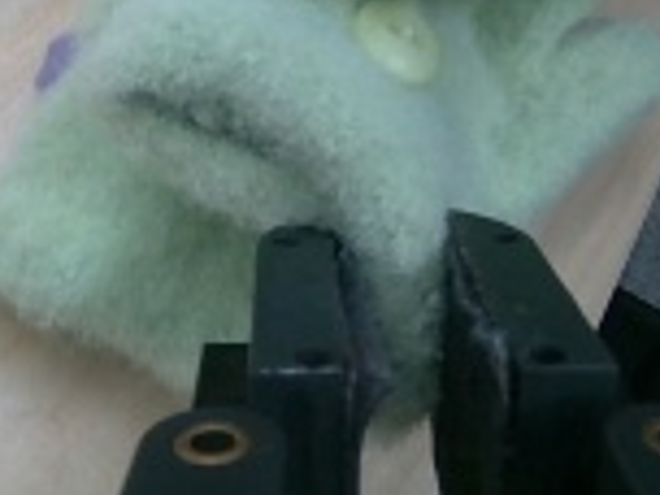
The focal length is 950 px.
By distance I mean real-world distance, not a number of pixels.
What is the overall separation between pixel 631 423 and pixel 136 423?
0.231 ft

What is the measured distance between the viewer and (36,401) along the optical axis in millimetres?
127

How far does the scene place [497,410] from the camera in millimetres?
77

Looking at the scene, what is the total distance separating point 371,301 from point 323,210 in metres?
0.011

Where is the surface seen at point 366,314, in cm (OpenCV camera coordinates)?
(0.4, 0.7, 9.8)

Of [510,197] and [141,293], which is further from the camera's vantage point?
[510,197]

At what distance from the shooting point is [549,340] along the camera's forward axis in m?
0.076

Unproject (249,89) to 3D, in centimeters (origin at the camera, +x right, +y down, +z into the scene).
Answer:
(-0.8, -1.5, 8.7)

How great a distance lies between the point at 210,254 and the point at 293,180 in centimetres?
2.6

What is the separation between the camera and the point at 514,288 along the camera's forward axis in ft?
0.277

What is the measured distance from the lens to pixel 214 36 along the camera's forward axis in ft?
0.281

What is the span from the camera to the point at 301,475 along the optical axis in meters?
0.074

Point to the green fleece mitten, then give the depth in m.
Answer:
[306, 97], 0.088 m

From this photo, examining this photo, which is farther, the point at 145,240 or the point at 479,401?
the point at 145,240

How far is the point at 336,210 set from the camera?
9.5 centimetres

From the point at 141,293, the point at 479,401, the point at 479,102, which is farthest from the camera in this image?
the point at 479,102

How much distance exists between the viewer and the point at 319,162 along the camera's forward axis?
0.091m

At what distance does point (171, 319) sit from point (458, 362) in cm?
4.0
